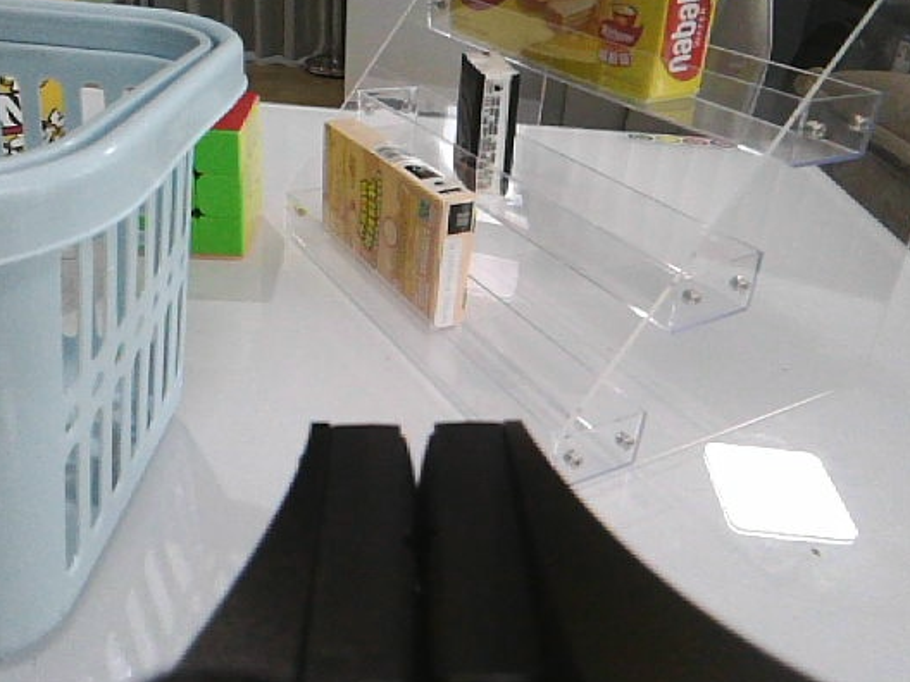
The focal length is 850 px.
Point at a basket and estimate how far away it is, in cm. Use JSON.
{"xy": [21, 276], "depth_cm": 21.5}
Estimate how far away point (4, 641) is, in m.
0.28
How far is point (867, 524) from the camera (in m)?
0.38
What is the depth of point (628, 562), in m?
0.08
